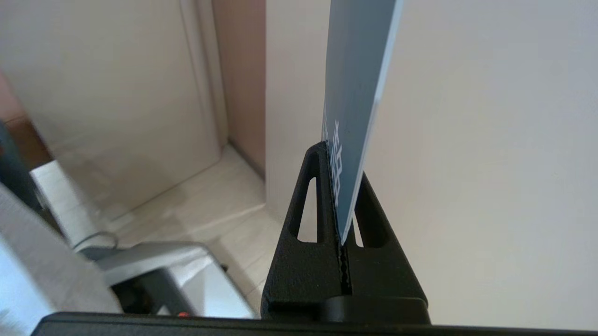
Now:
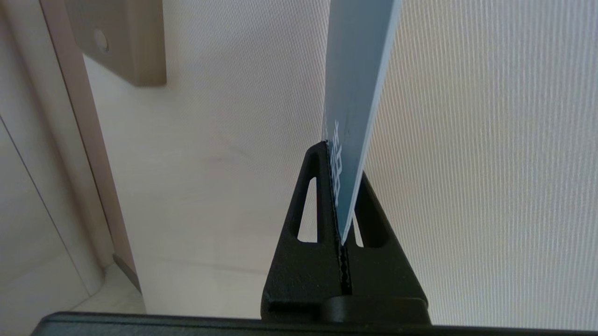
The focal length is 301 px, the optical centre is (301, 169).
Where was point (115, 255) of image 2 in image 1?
[230, 137]
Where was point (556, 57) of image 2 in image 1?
out of view
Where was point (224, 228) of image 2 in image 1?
out of view
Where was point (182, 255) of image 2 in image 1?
[317, 50]
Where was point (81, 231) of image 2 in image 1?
[210, 103]
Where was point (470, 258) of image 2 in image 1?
out of view
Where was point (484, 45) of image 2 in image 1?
out of view
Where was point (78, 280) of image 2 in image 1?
[207, 146]
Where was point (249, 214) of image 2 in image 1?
out of view
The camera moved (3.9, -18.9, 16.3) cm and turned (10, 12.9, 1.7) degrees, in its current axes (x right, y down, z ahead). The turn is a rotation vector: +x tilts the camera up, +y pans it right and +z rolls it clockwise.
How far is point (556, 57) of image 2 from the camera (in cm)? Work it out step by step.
Match in image 1: out of view, so can't triangulate
Estimated depth ≈ 9.2 cm
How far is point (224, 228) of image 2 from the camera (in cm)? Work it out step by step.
Match in image 1: out of view, so can't triangulate
Estimated depth ≈ 23.1 cm
